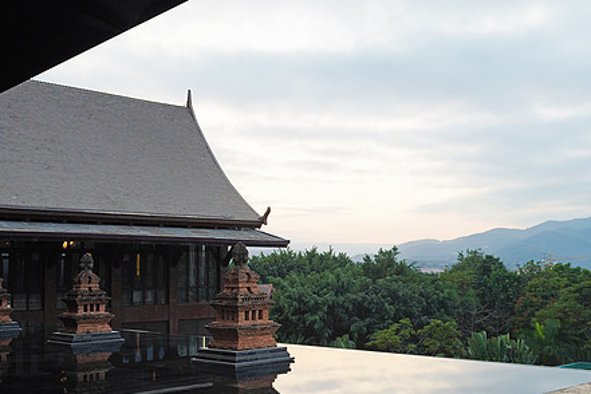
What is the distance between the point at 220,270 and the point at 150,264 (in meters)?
2.39

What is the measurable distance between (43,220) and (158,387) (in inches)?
467

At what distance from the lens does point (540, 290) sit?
28.8 meters

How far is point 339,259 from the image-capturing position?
3462cm

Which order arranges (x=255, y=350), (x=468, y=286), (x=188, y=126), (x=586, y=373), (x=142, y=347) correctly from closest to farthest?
1. (x=586, y=373)
2. (x=255, y=350)
3. (x=142, y=347)
4. (x=188, y=126)
5. (x=468, y=286)

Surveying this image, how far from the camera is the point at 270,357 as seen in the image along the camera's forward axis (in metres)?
7.27

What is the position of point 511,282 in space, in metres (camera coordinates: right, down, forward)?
(10.55, 4.16, 30.41)

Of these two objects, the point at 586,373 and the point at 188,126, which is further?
the point at 188,126

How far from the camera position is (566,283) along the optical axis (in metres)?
29.3

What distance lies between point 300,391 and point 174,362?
102 inches

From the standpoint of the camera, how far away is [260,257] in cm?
3491

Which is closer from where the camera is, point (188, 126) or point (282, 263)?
point (188, 126)

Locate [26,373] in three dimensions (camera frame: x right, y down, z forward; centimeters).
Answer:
(-302, 199, 739)

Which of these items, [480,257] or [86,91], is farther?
[480,257]

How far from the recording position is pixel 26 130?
64.7ft

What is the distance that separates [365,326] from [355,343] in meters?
0.82

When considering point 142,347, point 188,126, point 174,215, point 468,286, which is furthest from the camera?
point 468,286

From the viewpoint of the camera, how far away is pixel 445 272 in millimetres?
36073

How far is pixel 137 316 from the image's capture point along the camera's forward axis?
19186 millimetres

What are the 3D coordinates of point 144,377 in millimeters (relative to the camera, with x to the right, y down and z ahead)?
(-1619, 1940, 6933)

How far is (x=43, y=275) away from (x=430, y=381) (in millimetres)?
13916

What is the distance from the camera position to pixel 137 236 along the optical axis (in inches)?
669

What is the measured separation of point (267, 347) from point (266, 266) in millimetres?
26368
